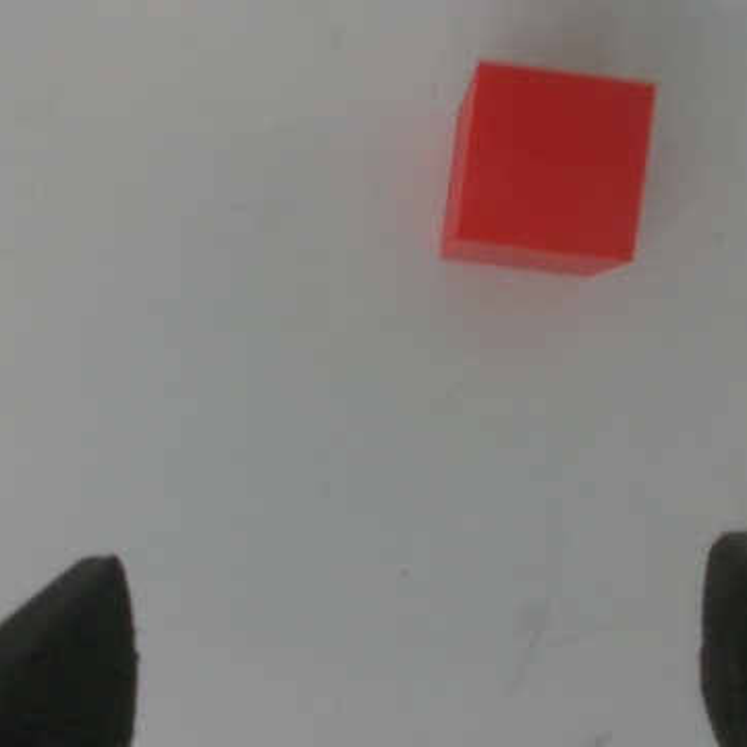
Measured against the claw, the red cube at (548, 169) lies right.
Relative to where the jaws point in the wrist view, the red cube at (548, 169) is 0.033 meters up.
The distance between the lens and the red cube at (548, 169) is 0.256 meters.
